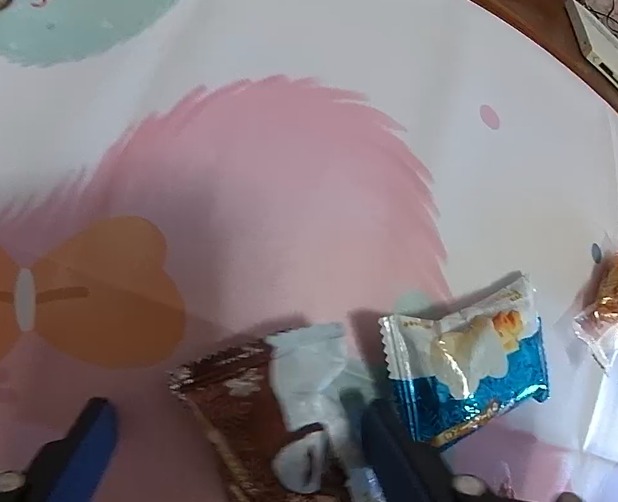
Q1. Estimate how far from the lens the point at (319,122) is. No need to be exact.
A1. 13 cm

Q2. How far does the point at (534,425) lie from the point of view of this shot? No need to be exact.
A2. 13 cm

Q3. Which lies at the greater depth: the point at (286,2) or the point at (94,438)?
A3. the point at (286,2)

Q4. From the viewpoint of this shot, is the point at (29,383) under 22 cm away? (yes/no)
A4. yes

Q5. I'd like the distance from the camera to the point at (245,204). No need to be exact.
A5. 12 cm

